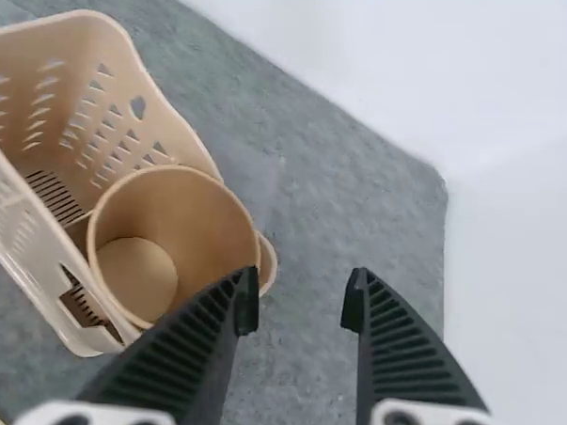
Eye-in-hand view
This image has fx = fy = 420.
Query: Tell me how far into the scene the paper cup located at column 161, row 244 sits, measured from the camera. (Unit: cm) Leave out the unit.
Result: 26.5
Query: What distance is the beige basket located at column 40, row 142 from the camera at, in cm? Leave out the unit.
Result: 27.5
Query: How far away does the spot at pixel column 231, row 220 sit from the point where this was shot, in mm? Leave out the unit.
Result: 209
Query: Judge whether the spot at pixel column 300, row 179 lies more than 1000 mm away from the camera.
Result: Nope
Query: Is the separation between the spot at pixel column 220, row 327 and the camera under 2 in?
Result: Nope
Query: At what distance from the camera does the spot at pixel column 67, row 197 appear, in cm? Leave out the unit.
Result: 30.5
